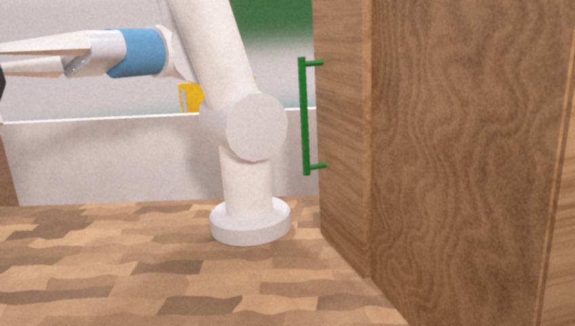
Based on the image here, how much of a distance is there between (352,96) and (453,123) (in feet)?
0.60

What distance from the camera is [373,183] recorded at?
0.55 metres

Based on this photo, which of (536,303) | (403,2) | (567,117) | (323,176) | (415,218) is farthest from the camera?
(323,176)

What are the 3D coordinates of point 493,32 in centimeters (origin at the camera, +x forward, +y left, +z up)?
(31.5, -14.6, 9.3)

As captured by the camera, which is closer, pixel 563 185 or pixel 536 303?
pixel 563 185

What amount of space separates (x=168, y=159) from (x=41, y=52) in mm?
567

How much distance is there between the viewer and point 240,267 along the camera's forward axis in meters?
0.64

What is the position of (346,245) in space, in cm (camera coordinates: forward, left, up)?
(62.6, -8.4, -11.6)

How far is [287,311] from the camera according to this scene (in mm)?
540

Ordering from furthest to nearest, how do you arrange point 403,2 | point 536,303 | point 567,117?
1. point 403,2
2. point 536,303
3. point 567,117

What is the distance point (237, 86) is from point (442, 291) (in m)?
0.38

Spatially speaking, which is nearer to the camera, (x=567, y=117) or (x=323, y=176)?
(x=567, y=117)

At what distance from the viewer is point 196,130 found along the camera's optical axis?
104.9cm

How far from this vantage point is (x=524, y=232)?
1.026ft

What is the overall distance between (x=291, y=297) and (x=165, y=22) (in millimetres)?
429

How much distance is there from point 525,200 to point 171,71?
526mm

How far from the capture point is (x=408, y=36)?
1.388 ft

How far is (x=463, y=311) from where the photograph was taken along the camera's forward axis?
0.40 meters

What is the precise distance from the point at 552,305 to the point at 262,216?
1.522 feet

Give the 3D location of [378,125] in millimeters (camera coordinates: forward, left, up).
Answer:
(512, -104, 43)

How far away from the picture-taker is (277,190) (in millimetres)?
1089

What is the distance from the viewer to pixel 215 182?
3.571ft

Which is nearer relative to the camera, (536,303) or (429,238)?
(536,303)
